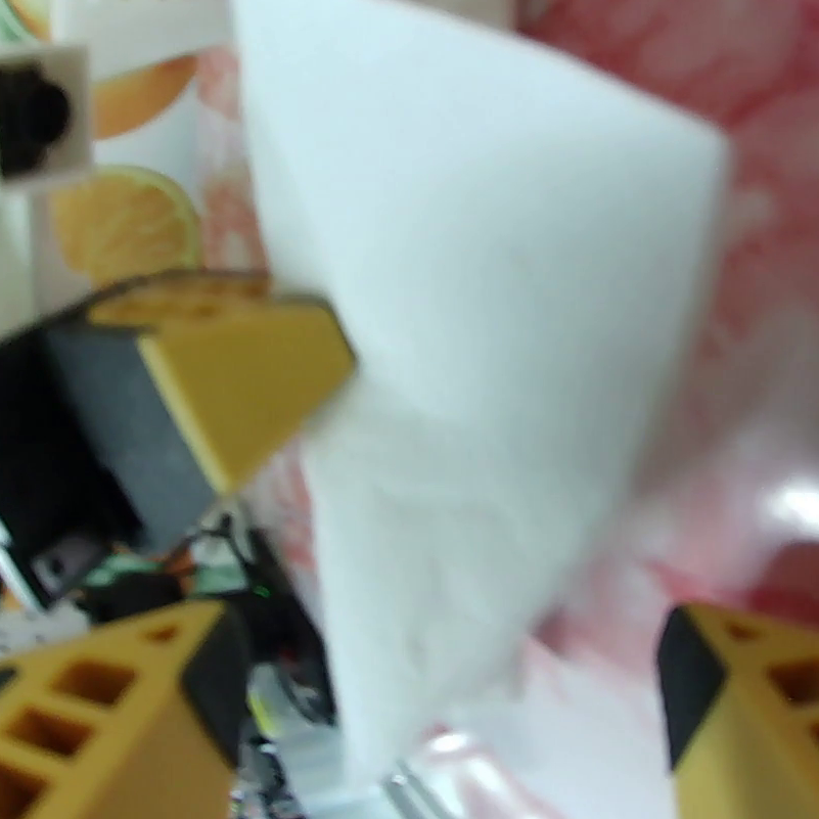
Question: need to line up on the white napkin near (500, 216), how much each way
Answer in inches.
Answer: right 0.2, up 2.2

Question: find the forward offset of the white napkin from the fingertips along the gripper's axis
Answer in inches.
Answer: 1.2

